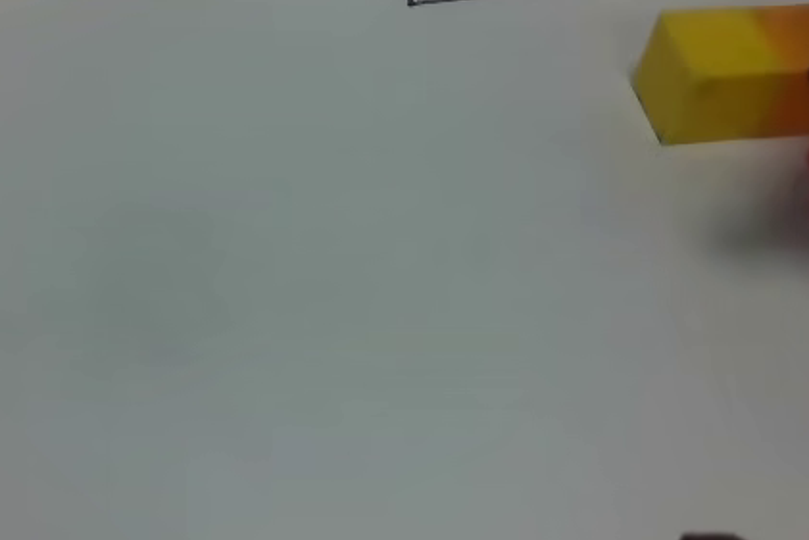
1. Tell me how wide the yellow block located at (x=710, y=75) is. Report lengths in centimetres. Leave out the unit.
6.0
